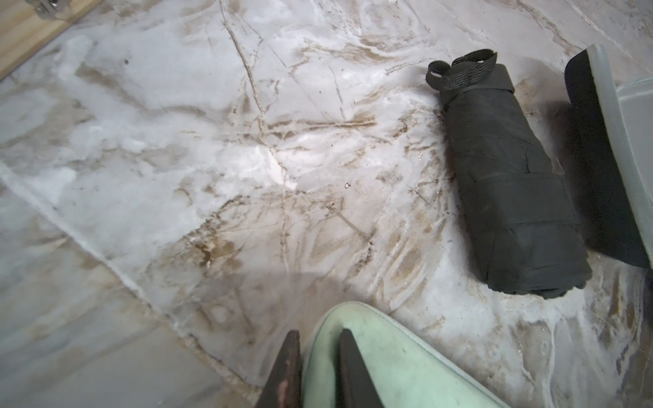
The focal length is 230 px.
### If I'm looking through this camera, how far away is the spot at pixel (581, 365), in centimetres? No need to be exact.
16

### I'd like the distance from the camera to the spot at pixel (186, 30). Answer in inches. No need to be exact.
6

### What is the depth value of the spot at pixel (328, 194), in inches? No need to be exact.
6

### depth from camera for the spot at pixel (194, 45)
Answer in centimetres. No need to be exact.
15

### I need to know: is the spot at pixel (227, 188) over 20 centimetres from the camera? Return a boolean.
false

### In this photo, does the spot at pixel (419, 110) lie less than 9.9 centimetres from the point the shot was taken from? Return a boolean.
false

